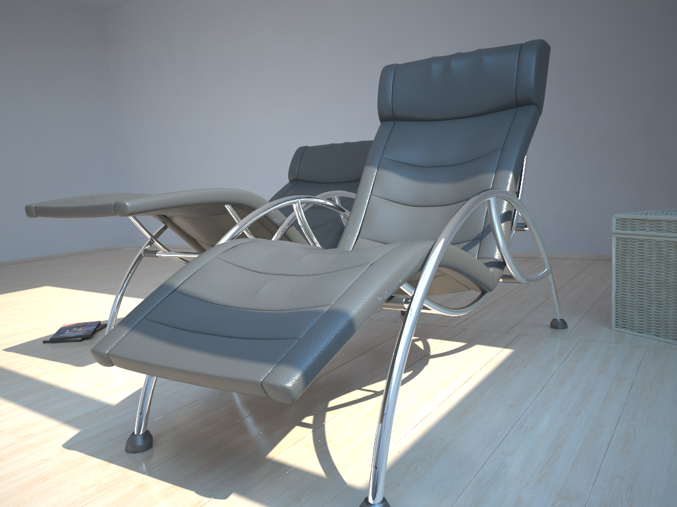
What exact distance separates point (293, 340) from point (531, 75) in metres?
1.65

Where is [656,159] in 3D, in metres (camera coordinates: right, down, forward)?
(2.30, -0.68, 4.24)

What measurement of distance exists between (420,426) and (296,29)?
493 centimetres

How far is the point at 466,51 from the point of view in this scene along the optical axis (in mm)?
4885

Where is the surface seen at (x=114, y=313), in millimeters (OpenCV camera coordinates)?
(-1029, 275, 2695)

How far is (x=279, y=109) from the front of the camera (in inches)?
236

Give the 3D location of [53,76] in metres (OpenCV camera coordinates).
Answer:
(-3.26, -2.03, 6.70)

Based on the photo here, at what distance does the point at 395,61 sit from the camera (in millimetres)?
5241

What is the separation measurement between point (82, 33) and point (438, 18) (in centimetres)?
443

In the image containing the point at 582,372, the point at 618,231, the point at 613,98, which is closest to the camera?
the point at 582,372

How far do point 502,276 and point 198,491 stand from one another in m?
1.43

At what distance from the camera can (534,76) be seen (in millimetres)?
2319

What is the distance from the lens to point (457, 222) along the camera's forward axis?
5.15ft

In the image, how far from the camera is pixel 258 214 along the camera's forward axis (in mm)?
2043

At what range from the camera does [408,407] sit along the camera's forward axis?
6.04 feet

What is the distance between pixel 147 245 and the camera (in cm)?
284

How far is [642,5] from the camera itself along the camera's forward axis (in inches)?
164

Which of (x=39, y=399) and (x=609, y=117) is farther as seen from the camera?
(x=609, y=117)

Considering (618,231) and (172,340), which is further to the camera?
(618,231)

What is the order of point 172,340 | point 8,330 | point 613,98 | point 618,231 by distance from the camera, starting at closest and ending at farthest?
point 172,340 → point 618,231 → point 8,330 → point 613,98

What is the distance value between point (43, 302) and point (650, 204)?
4373 mm

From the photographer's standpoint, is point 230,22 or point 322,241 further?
point 230,22

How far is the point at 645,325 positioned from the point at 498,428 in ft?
3.81
